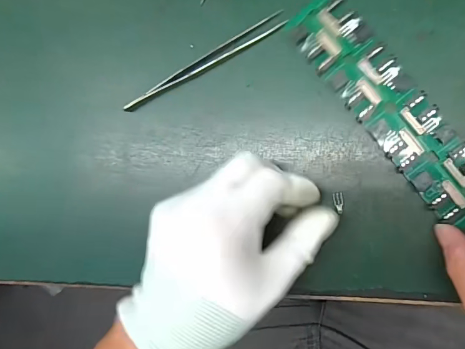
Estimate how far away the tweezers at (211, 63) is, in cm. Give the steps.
Edge pixels: (123, 108), (282, 12)
Actual size across the view ≈ 13.4 cm
Apparent size = √((282 − 123)² + (108 − 12)²) = 186 px
Focal length ≈ 380 px
Distance from the camera = focal length × actual size ÷ apparent size = 380 × 13.4 ÷ 186 = 27.4 cm
